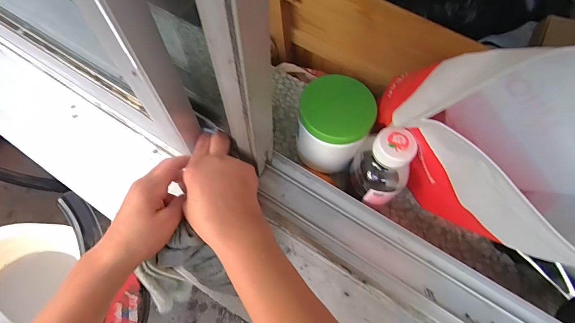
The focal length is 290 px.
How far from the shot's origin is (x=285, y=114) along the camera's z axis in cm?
45.2

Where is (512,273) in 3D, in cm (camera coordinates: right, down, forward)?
(27.2, 13.5, 35.5)

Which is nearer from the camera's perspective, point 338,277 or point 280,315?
point 280,315

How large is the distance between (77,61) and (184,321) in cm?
91.7

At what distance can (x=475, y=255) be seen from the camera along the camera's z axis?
14.56 inches

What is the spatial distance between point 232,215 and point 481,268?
31.2 cm

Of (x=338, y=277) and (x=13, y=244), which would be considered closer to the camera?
(x=338, y=277)

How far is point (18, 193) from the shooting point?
1191 mm

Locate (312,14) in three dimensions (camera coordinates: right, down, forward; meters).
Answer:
(0.042, -0.247, 0.491)

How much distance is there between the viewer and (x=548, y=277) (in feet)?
1.035

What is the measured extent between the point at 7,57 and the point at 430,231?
0.683m

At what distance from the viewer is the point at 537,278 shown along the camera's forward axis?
1.101ft

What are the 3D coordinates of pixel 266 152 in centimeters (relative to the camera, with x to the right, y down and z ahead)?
(-2.5, -1.0, 34.5)

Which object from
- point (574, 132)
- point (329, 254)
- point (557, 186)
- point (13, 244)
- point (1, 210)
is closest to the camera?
point (574, 132)

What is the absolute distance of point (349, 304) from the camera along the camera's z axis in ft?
1.116

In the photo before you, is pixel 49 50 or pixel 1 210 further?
pixel 1 210

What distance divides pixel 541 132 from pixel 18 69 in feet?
2.201

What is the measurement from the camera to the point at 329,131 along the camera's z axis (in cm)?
32.6

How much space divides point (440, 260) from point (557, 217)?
117 millimetres

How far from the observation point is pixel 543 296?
338mm

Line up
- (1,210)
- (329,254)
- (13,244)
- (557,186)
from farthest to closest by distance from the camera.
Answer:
(1,210) → (13,244) → (329,254) → (557,186)

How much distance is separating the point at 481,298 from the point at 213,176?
1.020 feet

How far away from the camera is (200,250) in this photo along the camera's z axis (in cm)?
32.4
